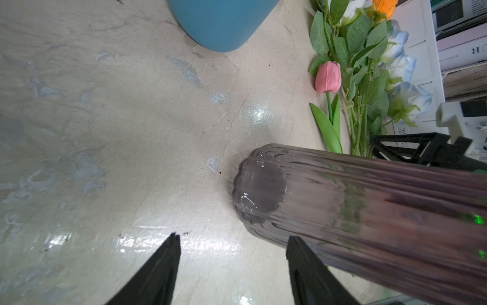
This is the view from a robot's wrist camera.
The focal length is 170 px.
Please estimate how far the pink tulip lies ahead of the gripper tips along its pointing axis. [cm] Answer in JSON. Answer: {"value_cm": 21.2}
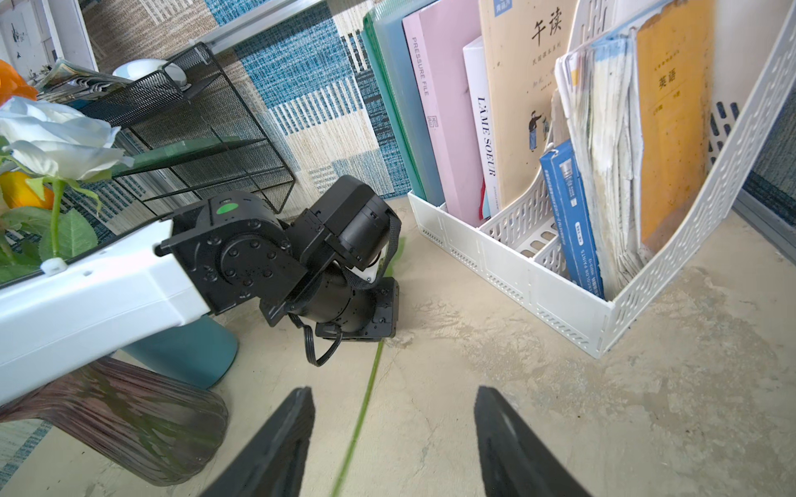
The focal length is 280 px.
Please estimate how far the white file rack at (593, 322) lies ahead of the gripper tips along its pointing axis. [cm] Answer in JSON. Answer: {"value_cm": 15.3}
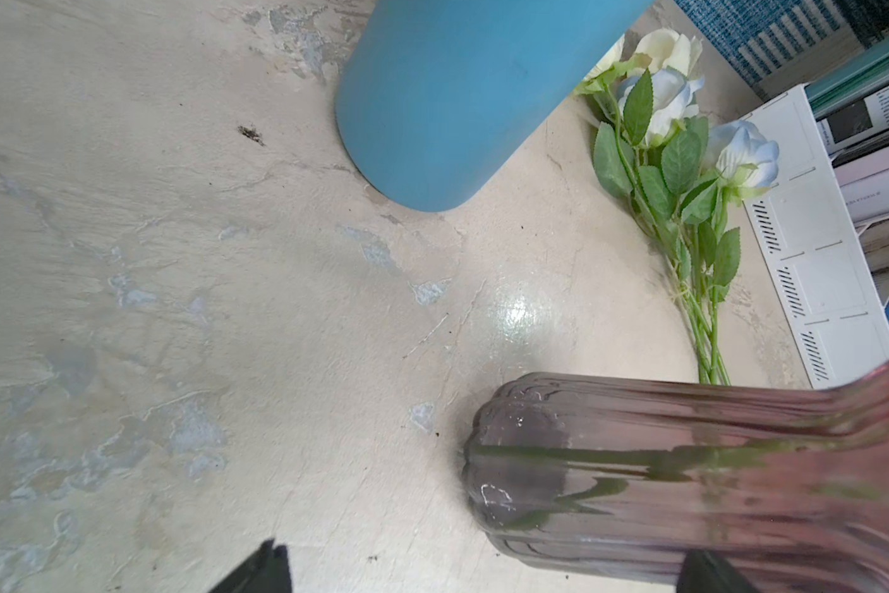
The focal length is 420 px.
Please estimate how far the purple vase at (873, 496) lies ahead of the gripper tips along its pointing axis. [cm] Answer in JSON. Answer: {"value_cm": 1.2}
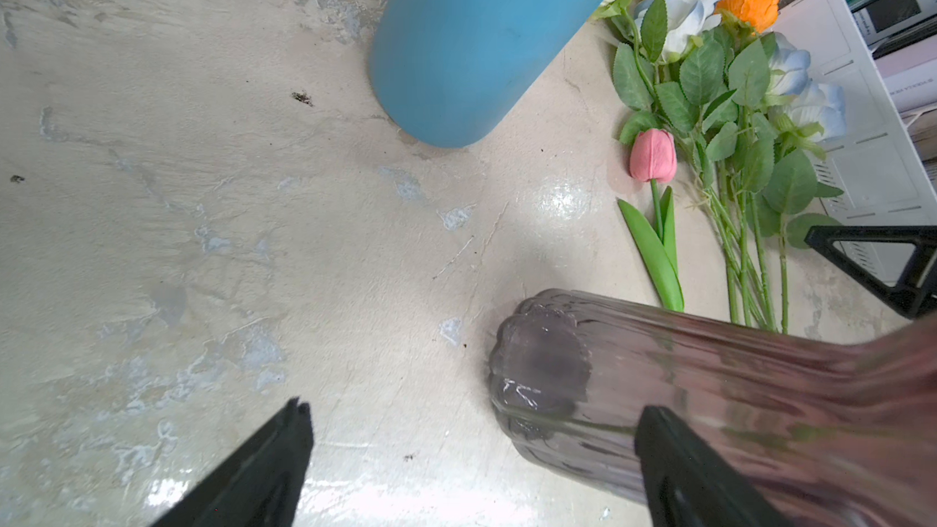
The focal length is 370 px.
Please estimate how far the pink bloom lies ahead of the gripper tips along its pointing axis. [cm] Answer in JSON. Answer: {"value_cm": 23.3}
